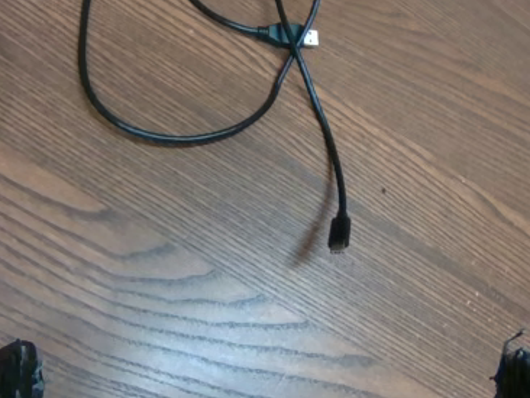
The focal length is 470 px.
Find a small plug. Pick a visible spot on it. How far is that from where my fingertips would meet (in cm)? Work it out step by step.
Where the fingertips would meet: at (271, 371), depth: about 9.5 cm
Small plug: at (341, 226), depth: about 28.4 cm
Forward = object depth - fingertip depth = 28.4 - 9.5 = 18.9 cm
Right of the fingertips: about 4.0 cm
Down from the fingertips: about -2.1 cm
Distance = sqrt(forward^2 + right^2 + down^2) = sqrt(18.9^2 + 4.0^2 + (-2.1)^2) = 19.4 cm
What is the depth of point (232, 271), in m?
0.28
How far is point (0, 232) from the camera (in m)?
0.24
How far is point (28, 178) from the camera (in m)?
0.26
